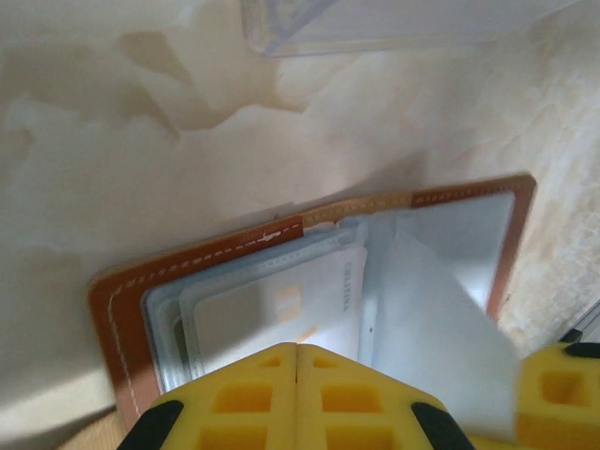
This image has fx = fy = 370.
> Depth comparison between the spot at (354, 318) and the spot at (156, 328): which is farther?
spot at (354, 318)
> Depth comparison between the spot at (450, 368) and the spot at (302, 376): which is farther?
spot at (450, 368)
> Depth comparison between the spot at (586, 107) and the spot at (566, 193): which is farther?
spot at (566, 193)
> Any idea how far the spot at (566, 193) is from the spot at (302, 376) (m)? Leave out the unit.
0.259
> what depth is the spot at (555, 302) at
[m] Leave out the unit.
0.334
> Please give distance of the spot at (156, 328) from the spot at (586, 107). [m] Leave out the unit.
0.258
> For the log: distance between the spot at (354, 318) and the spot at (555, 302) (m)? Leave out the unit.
0.304
